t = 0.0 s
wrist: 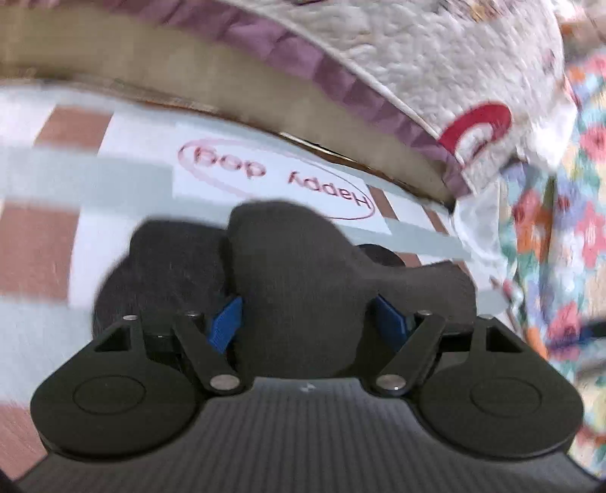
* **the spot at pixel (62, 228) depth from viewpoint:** 0.135 m.
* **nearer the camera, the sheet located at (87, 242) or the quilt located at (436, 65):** The sheet.
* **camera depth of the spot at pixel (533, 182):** 0.549 m.
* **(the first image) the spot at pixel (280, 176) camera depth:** 0.313 m.
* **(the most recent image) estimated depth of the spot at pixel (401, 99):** 0.365 m.
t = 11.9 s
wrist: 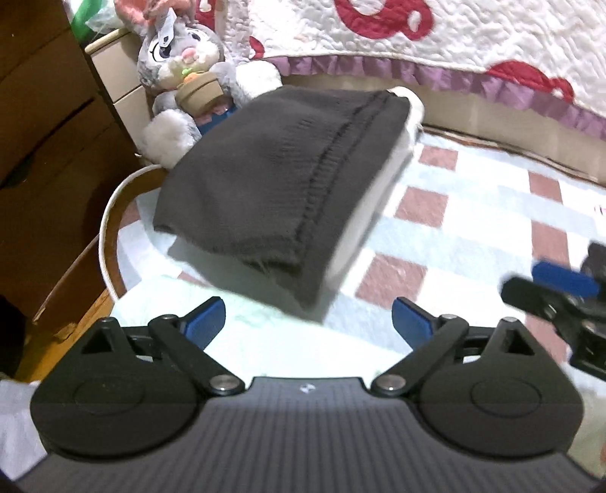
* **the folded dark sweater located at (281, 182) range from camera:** 0.277 m.
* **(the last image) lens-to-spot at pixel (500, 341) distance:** 0.070 m.
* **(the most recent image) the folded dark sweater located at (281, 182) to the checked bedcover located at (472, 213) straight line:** 0.270 m.
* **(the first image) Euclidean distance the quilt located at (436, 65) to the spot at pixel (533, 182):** 0.474 m.
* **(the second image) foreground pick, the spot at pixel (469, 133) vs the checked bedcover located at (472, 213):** The checked bedcover located at (472, 213).
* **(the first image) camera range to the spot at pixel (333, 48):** 0.284 m.
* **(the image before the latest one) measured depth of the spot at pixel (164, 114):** 0.260 m.
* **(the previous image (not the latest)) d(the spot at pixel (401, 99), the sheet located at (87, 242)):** 0.411 m.
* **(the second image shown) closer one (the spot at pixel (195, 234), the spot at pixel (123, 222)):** The spot at pixel (195, 234).
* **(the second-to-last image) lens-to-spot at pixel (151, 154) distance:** 0.220 m.
